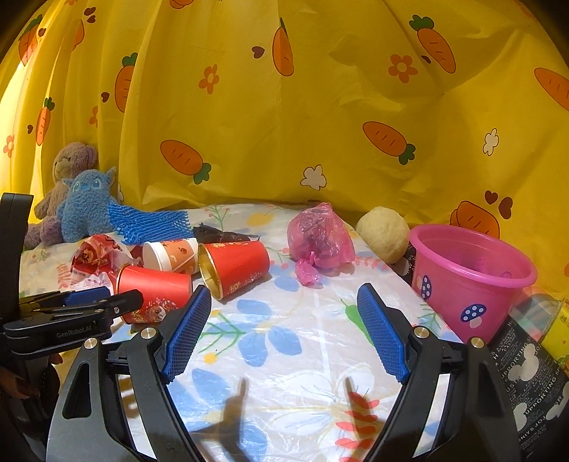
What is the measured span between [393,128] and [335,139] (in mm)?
178

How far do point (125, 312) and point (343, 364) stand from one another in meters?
0.22

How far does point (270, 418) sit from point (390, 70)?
70.2 centimetres

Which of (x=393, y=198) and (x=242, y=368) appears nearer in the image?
(x=242, y=368)

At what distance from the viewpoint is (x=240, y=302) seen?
0.26 metres

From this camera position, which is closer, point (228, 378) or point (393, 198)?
point (228, 378)

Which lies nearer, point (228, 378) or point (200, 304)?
point (200, 304)

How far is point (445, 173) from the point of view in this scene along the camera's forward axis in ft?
1.57

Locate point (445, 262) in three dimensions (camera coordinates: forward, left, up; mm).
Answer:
(199, -186, -33)

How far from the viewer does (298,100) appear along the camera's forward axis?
416mm

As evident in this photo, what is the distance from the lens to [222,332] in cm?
21.5

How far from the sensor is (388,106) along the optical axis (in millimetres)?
473

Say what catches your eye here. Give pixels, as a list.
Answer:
- bucket (473, 281)

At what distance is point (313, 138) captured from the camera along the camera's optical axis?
18.33 inches

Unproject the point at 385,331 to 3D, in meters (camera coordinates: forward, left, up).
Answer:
(0.079, -0.043, -0.042)

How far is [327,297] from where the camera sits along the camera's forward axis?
276 mm

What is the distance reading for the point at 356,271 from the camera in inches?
12.98

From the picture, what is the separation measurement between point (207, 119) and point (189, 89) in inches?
4.57
